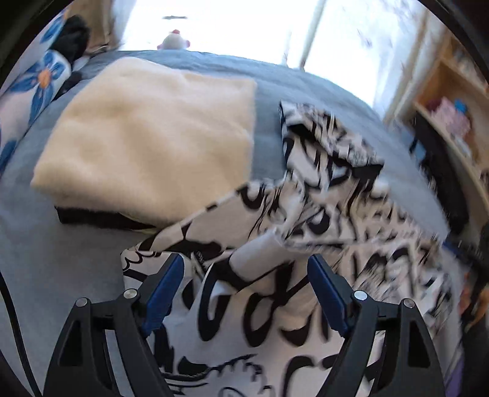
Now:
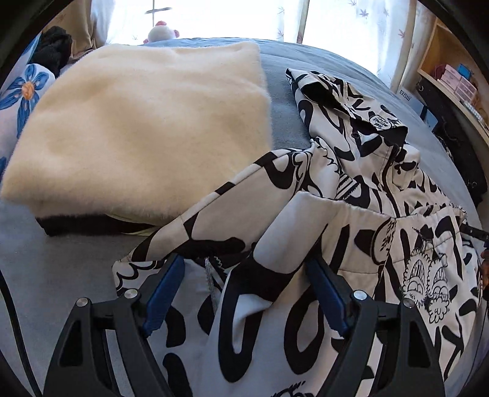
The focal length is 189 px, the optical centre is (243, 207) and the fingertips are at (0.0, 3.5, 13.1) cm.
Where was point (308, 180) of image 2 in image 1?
[277, 204]
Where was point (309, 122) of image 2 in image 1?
[288, 155]
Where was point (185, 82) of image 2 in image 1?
[190, 113]
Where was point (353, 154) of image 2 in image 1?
[321, 186]
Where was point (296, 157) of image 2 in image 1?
[265, 190]
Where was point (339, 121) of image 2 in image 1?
[316, 155]
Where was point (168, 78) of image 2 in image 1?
[177, 107]
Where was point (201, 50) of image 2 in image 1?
[208, 79]
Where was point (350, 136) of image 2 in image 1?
[324, 169]
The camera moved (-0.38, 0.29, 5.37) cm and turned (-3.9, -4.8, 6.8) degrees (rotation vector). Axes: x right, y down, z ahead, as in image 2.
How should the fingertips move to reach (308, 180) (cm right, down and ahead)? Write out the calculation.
Same point in image 1: (277, 204)
Lens distortion: too large to triangulate
Estimated depth ≈ 17.3 cm
Right of the camera ≈ 6.3 cm
Down from the camera ≈ -2.6 cm
Offset = (right, down, depth) − fingertips = (6.3, -2.6, 17.3) − (0.0, 3.5, 13.1) = (6.3, -6.1, 4.2) cm
Between the fingers? no
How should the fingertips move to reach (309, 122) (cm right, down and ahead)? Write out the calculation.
Same point in image 1: (288, 155)
Lens distortion: too large to triangulate
Estimated depth ≈ 22.7 cm
Right of the camera ≈ 8.9 cm
Down from the camera ≈ -11.4 cm
Offset = (right, down, depth) − fingertips = (8.9, -11.4, 22.7) − (0.0, 3.5, 13.1) = (8.9, -14.9, 9.6) cm
Between the fingers? no
